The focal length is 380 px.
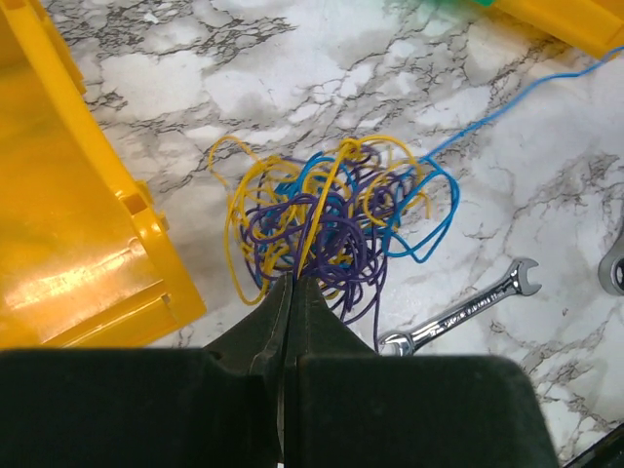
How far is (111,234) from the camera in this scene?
21.3 centimetres

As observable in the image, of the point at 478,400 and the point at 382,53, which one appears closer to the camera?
the point at 478,400

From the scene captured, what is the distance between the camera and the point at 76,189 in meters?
0.210

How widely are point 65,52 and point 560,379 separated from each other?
0.386 m

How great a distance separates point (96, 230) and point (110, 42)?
113 millimetres

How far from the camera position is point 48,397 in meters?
0.031

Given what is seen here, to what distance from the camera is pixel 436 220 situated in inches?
10.98

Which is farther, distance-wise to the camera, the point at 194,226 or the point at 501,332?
the point at 501,332

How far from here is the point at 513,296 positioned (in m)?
0.293

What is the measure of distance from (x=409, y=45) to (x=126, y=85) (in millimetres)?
201

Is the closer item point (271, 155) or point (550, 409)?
point (271, 155)

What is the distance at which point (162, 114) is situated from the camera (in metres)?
0.230

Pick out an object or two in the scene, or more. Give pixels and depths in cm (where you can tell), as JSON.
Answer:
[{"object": "small yellow bin", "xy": [68, 224], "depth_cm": 20.7}, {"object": "silver wrench", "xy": [458, 312], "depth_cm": 27.5}, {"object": "cables", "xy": [331, 219]}]

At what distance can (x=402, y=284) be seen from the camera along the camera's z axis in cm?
26.6

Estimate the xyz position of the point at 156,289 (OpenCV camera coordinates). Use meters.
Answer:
(-0.079, 0.025, 0.189)

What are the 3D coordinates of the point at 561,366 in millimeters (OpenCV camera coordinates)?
(196, 101, 301)

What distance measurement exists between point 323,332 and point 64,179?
7.53 inches

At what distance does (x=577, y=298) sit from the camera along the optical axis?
12.28 inches
